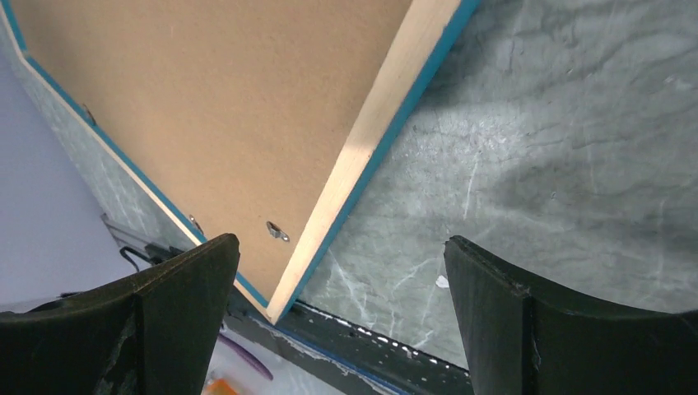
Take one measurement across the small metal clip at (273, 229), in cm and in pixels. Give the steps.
Actual size ≈ 2.1 cm
Endpoints: (266, 223), (286, 241)
Size in the image = √((286 − 266)² + (241 − 223)²) = 27 px
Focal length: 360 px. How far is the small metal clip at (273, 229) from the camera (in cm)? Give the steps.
Distance from the camera = focal length × actual size / size in the image = 360 × 2.1 / 27 = 28.0 cm
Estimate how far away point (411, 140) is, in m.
0.17
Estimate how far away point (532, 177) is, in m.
0.14
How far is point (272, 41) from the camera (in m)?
0.18
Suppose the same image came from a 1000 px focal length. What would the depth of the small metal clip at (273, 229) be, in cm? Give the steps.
Distance from the camera = focal length × actual size / size in the image = 1000 × 2.1 / 27 = 77.8 cm
